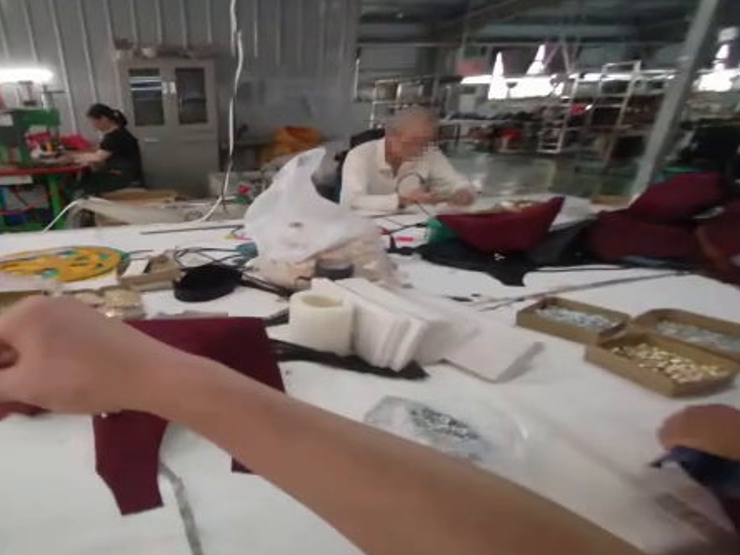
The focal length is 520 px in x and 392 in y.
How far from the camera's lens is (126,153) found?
12.194 ft

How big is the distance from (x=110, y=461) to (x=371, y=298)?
54.0 cm

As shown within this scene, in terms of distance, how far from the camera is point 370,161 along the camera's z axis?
2.21 m

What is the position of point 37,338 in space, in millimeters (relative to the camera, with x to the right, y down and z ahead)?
(-181, 46, 250)

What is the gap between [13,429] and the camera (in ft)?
1.90

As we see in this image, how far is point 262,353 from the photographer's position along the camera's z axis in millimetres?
760

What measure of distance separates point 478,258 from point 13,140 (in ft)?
12.30

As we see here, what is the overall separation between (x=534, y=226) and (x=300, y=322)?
0.88 metres

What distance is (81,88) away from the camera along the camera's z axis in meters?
3.80

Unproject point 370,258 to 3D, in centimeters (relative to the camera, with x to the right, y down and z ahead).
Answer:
(-0.5, -5.4, 115.2)

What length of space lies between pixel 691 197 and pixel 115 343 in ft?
5.53

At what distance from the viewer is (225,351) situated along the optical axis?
26.20 inches

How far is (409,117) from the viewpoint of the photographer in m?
2.01

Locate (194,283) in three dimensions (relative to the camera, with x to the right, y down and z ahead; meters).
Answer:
(-0.390, 0.020, 1.120)

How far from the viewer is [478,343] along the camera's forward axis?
0.91m

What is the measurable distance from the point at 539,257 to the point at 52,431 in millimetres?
1286

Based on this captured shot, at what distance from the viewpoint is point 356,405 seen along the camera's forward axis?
742 millimetres
